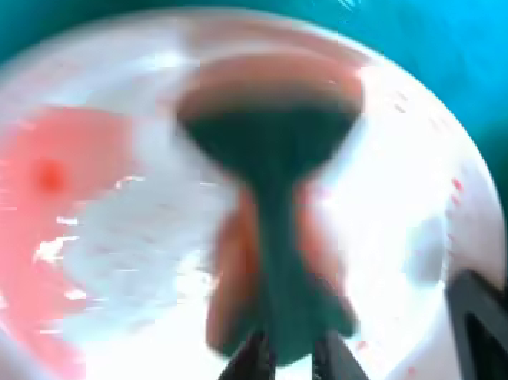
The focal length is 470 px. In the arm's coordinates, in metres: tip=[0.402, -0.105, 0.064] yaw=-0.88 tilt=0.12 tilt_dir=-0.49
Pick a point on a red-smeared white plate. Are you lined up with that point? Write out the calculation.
Red-smeared white plate: pixel (120, 266)
Going straight down, the gripper lands at: (269, 213)
Error right in the picture ≈ -0.051 m
Error up in the picture ≈ -0.019 m
Picture right, in the arm's axes = (cos(yaw), sin(yaw)) = (cos(-0.88), sin(-0.88)) = (0.637, -0.771)
Picture up, in the arm's axes = (-sin(yaw), cos(yaw)) = (0.771, 0.637)
Move = error right × picture right + error up × picture up = -0.051 × (0.637, -0.771) + (-0.019) × (0.771, 0.637) = (-0.047, 0.027) m
Goal = tip + move = (0.402, -0.105) + (-0.047, 0.027) = (0.355, -0.078) m
Length of the move = √((-0.047)² + 0.027²) = 0.054 m
Lined up (within 0.02 m)? 0.054 ≥ 0.02, so no
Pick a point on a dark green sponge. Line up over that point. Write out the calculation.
Dark green sponge: pixel (269, 145)
Going straight down, the gripper lands at: (269, 213)
Error right in the picture ≈ 0.000 m
Error up in the picture ≈ 0.023 m
Picture right, in the arm's axes = (cos(yaw), sin(yaw)) = (cos(-0.88), sin(-0.88)) = (0.637, -0.771)
Picture up, in the arm's axes = (-sin(yaw), cos(yaw)) = (0.771, 0.637)
Move = error right × picture right + error up × picture up = 0.000 × (0.637, -0.771) + 0.023 × (0.771, 0.637) = (0.018, 0.015) m
Goal = tip + move = (0.402, -0.105) + (0.018, 0.015) = (0.420, -0.090) m
Length of the move = √(0.018² + 0.015²) = 0.023 m
Lined up before moving (within 0.02 m)? 0.023 ≥ 0.02, so no
